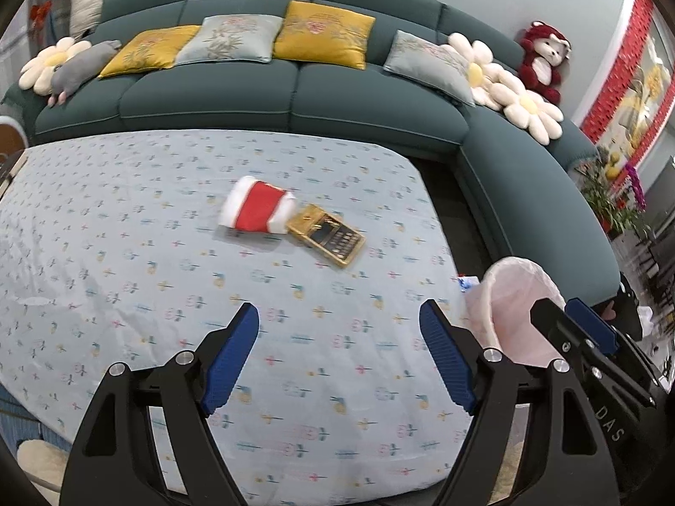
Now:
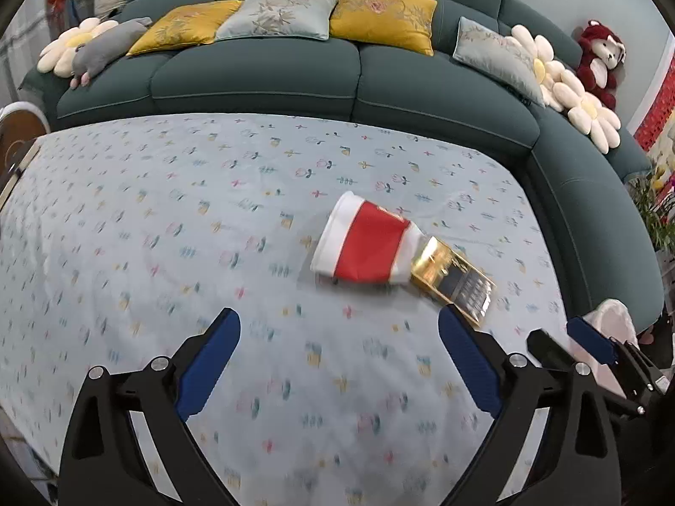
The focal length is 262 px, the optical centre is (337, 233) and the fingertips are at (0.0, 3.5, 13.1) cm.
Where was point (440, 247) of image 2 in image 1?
[316, 210]
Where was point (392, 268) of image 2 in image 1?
[270, 221]
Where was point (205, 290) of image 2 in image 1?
[155, 244]
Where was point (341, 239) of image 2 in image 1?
[239, 204]
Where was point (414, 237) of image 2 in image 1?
[287, 200]
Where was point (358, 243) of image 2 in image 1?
[250, 207]
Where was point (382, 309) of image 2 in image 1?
[268, 251]
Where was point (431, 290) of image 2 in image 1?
[304, 239]
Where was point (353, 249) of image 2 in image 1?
[246, 211]
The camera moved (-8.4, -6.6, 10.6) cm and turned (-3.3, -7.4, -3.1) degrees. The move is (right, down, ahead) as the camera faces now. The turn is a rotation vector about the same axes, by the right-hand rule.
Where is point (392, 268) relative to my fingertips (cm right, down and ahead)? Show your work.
Same point in image 1: (270, 221)
Lens distortion: small
With the camera's turn undone = (270, 221) rotated by (3.3, 7.4, 3.1) degrees = (306, 204)
Shift in x = 306 - 392 = -86 px
Pixels from centre = 306 - 337 = -31 px
Depth = (focal length * move right - pixels from centre * move ahead) / shift = (262 * (-8.4) - (-31) * 10.6) / (-86) = (-2200.8 - (-328.6)) / (-86) = -1872.2 / (-86) = 21.8 cm
Right of the camera = (x - centre x) * depth / focal length = (392 - 337) * 21.8 / 262 = 4.6 cm
Down from the camera = (y - centre y) * depth / focal length = (268 - 233) * 21.8 / 262 = 2.9 cm
Offset = (right, down, depth) - fingertips = (4.6, 2.9, 21.8) - (0.0, 3.5, 13.1) = (4.6, -0.6, 8.7) cm
Between the fingers? no
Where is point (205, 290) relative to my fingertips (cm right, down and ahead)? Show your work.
Same point in image 1: (155, 244)
Lens distortion: too large to triangulate
Depth by eye ≈ 20.9 cm
Right of the camera ≈ -11.7 cm
Down from the camera ≈ 5.1 cm
Offset = (right, down, depth) - fingertips = (-11.7, 5.1, 20.9) - (0.0, 3.5, 13.1) = (-11.7, 1.6, 7.8) cm
Between the fingers? no
